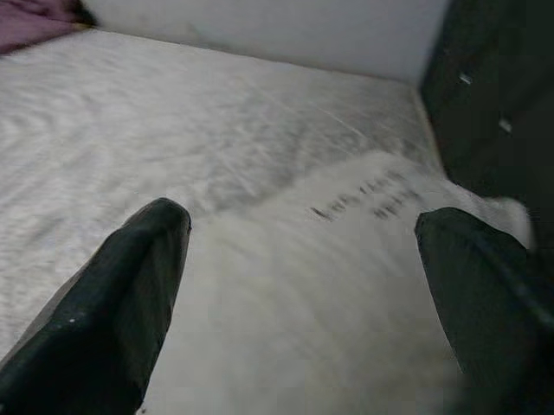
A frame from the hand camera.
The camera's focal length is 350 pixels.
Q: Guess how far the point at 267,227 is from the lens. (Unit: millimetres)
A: 371 millimetres.
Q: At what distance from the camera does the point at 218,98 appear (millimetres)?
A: 970 millimetres.
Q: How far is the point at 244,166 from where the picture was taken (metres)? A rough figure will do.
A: 0.73 metres.
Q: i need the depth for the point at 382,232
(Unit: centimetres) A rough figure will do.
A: 36 centimetres.
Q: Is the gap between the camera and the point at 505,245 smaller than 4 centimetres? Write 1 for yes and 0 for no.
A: 0
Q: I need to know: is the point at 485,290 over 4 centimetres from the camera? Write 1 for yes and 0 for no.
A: 1
